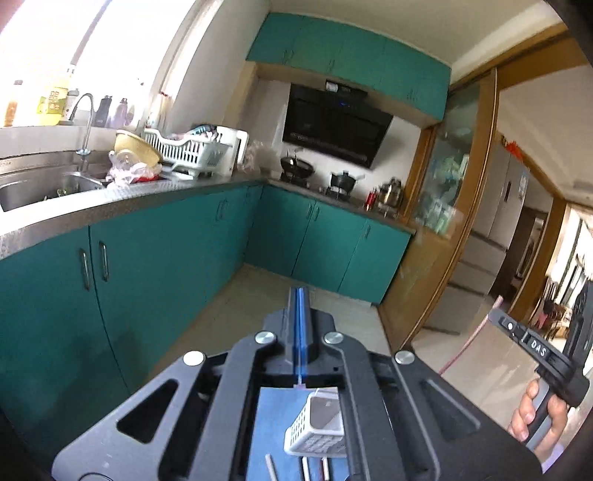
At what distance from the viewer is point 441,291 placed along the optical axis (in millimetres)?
1166

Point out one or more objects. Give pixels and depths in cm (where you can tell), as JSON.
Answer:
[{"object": "white slotted basket", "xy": [319, 426]}, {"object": "sink", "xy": [45, 189]}, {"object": "blue mat", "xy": [271, 414], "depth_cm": 35.4}]

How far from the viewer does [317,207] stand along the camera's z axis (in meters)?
1.72

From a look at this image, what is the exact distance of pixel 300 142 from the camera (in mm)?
2009

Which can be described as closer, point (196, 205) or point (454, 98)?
point (196, 205)

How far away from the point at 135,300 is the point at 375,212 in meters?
1.84

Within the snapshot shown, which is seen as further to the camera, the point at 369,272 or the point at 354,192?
the point at 354,192

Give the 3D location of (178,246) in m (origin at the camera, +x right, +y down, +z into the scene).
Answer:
(-0.425, 0.040, 0.747)

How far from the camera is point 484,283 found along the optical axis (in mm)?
1546

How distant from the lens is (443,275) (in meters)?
1.13

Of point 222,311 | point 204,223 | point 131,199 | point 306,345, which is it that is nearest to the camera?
point 306,345

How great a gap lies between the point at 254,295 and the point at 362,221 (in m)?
0.97

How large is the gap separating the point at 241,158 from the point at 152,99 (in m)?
0.68

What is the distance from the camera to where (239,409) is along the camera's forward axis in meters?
0.04

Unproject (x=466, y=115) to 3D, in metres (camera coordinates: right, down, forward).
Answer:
(1.260, -0.893, 1.166)

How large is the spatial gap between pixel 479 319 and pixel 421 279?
1.95 metres

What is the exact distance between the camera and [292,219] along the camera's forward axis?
176.5 cm

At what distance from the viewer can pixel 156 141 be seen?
82.9 cm
